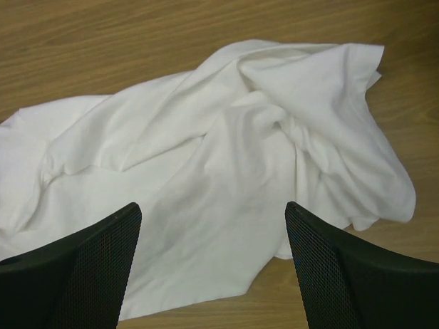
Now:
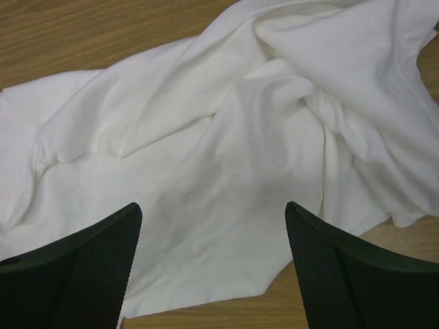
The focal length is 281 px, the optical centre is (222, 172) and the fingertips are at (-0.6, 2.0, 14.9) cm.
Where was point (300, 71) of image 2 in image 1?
[275, 101]
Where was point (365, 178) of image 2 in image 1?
[329, 188]
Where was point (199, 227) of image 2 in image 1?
[189, 232]
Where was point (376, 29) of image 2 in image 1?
[332, 71]
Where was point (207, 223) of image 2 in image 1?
[196, 228]
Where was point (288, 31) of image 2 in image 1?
[266, 70]
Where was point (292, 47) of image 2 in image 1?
[268, 82]
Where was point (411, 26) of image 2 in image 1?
[359, 70]
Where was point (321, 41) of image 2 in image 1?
[290, 79]
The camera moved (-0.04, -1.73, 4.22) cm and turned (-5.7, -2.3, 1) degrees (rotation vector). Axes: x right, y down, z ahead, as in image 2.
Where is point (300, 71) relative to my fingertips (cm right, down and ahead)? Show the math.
In image 1: (275, 101)
Lens distortion: small
With the camera's turn undone = (275, 101) rotated by (5.7, 2.3, -1) degrees = (287, 69)
Disparity in x = 287 - 300 = -13 px
Pixels from centre = 287 - 222 = 65 px
Depth = (focal length * move right - pixels from centre * move ahead) / disparity = (281 * (-0.04) - 65 * 4.22) / (-13) = (-11.24 - 274.3) / (-13) = -285.54 / (-13) = 22.0 cm
Right of the camera = (x - centre x) * depth / focal length = (300 - 222) * 22.0 / 281 = 6.1 cm
Down from the camera = (y - centre y) * depth / focal length = (71 - 172) * 22.0 / 281 = -7.9 cm
Offset = (right, down, depth) - fingertips = (6.1, -7.9, 22.0) - (-0.6, 2.0, 14.9) = (6.7, -9.9, 7.1) cm
If I closed now, would that point be between the fingertips? no
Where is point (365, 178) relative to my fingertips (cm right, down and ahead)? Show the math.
In image 1: (329, 188)
Lens distortion: small
With the camera's turn undone = (329, 188) rotated by (5.7, 2.3, -1) degrees = (342, 158)
Disparity in x = 342 - 365 = -23 px
Pixels from centre = 342 - 222 = 120 px
Depth = (focal length * move right - pixels from centre * move ahead) / disparity = (281 * (-0.04) - 120 * 4.22) / (-23) = (-11.24 - 506.4) / (-23) = -517.64 / (-23) = 22.5 cm
Right of the camera = (x - centre x) * depth / focal length = (365 - 222) * 22.5 / 281 = 11.5 cm
Down from the camera = (y - centre y) * depth / focal length = (178 - 172) * 22.5 / 281 = 0.5 cm
Offset = (right, down, depth) - fingertips = (11.5, 0.5, 22.5) - (-0.6, 2.0, 14.9) = (12.1, -1.5, 7.6) cm
If I closed now, would that point be between the fingertips? no
